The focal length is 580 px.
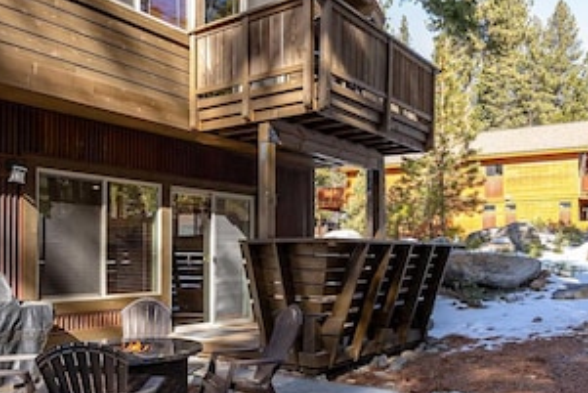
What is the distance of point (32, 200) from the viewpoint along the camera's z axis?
6.58 metres

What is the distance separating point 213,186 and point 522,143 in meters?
22.8

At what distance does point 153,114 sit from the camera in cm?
694

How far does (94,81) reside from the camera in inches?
250

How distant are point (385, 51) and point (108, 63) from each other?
3713mm

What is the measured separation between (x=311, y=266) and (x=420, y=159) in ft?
54.2

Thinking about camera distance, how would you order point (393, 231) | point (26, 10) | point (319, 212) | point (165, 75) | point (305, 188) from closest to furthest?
point (26, 10), point (165, 75), point (305, 188), point (393, 231), point (319, 212)

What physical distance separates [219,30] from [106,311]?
150 inches

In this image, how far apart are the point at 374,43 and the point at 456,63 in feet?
51.6

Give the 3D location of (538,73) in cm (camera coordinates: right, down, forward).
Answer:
(1544, -763, 3815)

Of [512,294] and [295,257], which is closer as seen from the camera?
[295,257]

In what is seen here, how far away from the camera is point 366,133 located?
324 inches

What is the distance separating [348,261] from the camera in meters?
6.32

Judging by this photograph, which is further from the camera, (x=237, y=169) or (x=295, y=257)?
(x=237, y=169)

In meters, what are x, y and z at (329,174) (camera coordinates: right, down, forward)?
(1.76, -0.99, 29.84)

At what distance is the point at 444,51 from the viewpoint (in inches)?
839

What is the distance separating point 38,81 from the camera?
5.78 metres

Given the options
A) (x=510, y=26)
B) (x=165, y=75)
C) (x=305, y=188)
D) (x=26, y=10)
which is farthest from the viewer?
(x=510, y=26)

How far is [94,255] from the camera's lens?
7236 millimetres

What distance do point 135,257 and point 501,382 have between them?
4.85 meters

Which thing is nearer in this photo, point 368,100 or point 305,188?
point 368,100

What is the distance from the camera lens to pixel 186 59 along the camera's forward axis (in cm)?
761

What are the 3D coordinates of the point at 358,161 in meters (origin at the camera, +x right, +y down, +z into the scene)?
(0.97, -0.50, 8.94)
